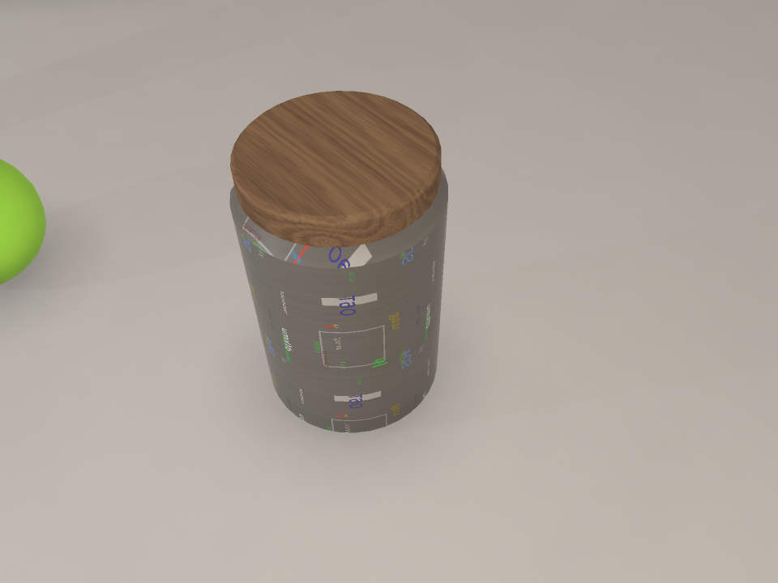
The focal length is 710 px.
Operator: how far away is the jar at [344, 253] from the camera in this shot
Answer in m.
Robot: Approx. 0.250 metres
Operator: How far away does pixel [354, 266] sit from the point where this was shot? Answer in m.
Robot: Approx. 0.250 metres
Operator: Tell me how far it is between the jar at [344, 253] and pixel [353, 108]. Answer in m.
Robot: Approx. 0.066 metres
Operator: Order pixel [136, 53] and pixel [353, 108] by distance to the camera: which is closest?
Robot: Pixel [353, 108]
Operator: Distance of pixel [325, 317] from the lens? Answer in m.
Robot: Approx. 0.271 metres
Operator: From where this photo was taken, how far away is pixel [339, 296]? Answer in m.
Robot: Approx. 0.262 metres
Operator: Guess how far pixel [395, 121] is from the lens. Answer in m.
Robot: Approx. 0.273 metres
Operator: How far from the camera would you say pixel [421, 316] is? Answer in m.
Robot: Approx. 0.294 metres
